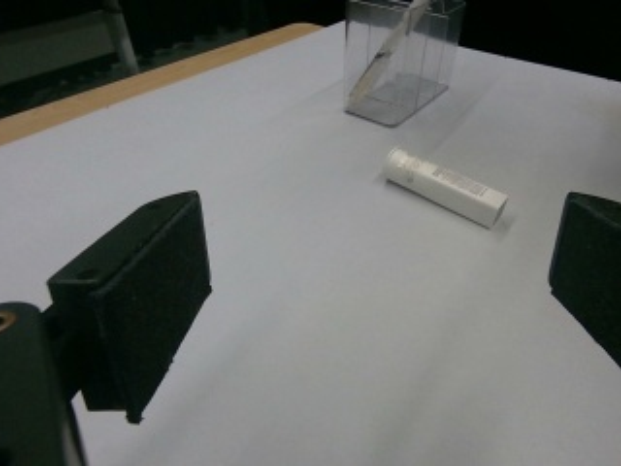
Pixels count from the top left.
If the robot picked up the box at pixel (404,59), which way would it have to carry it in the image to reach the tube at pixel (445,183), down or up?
down
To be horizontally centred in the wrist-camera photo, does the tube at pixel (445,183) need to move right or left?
left
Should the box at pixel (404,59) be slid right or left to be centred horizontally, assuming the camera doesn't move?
left
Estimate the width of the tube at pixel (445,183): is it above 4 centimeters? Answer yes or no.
No
